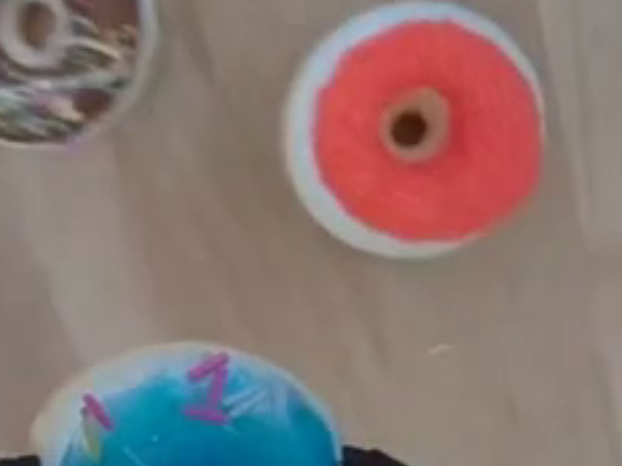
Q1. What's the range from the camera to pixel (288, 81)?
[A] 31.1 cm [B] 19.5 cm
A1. [B] 19.5 cm

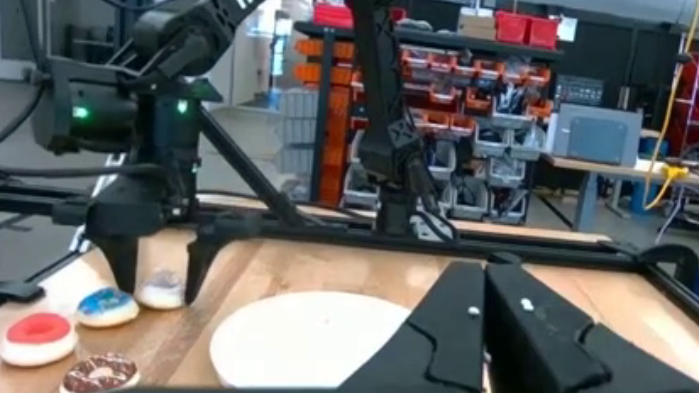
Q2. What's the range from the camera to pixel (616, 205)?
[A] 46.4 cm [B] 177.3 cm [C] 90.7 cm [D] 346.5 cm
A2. [D] 346.5 cm

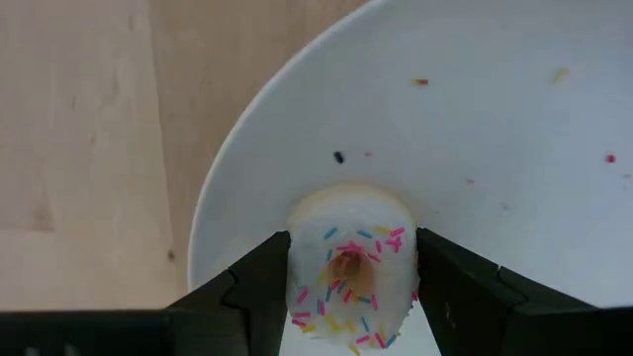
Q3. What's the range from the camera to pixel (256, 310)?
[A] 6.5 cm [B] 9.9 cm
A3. [A] 6.5 cm

